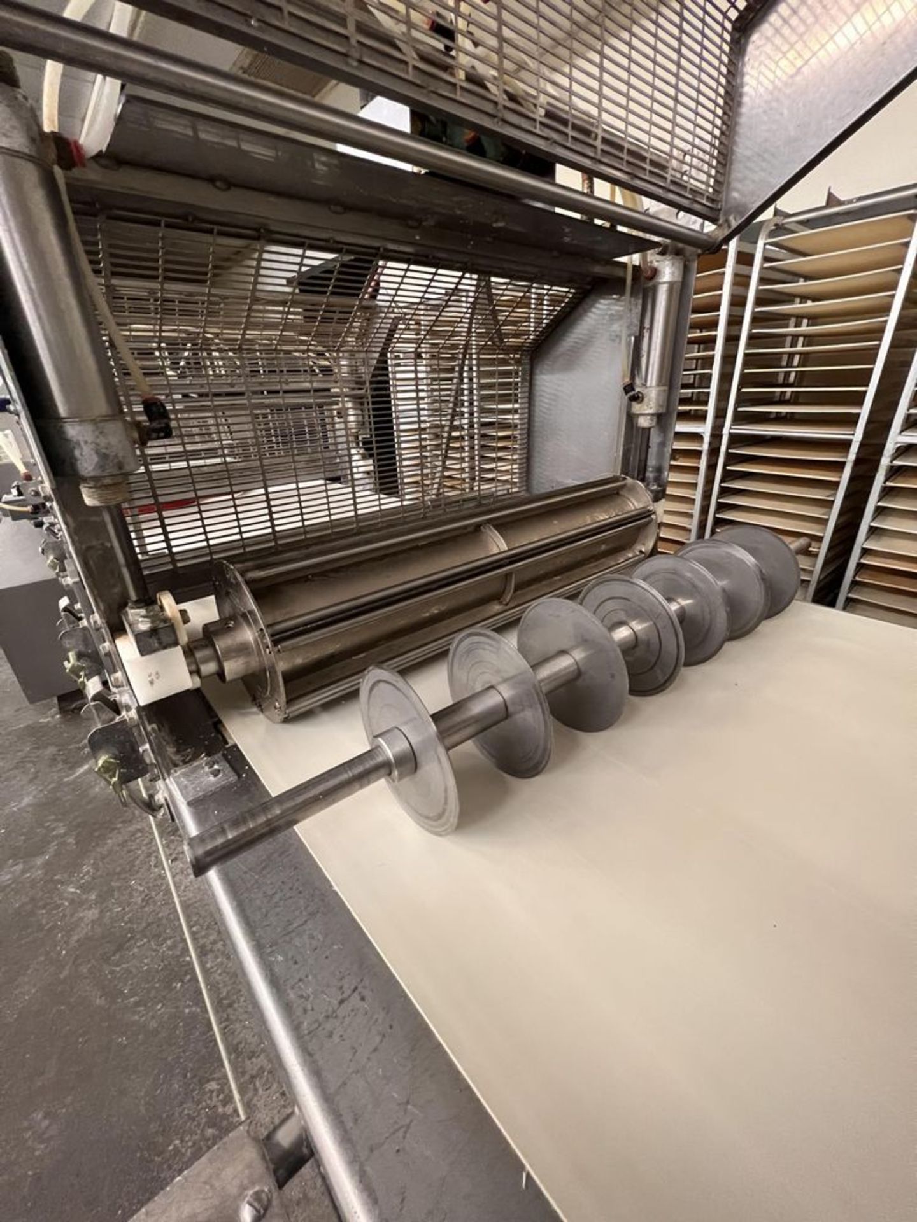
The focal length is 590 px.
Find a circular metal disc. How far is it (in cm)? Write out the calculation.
Pixel: (425, 746)
Endpoints: (374, 666), (447, 834)
Size in the image = √((447 - 374)² + (834 - 666)²) = 183 px
Physical size ≈ 18.0 cm
Distance from the camera = focal length · physical size / size in the image = 590 · 18.0 / 183 = 58.0 cm
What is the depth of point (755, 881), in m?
0.545
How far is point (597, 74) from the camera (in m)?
0.672
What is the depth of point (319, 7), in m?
0.474
